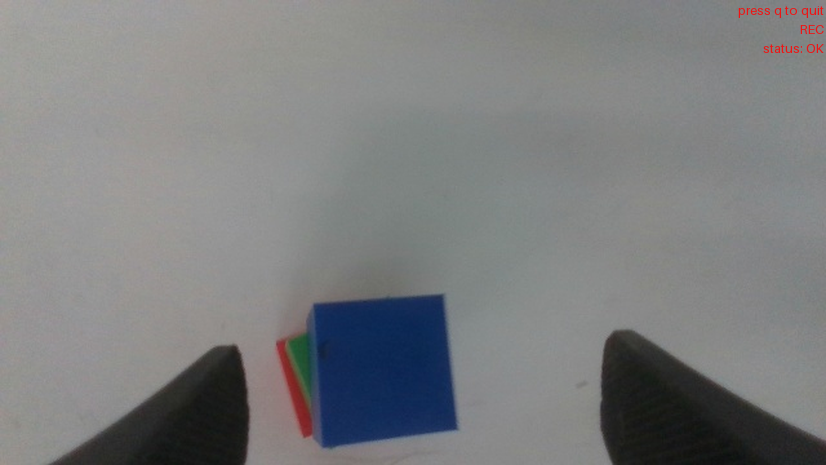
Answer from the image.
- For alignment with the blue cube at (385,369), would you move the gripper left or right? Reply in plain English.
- Left for the blue cube at (385,369).
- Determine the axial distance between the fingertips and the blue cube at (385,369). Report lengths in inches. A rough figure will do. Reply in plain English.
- 3 inches ahead.
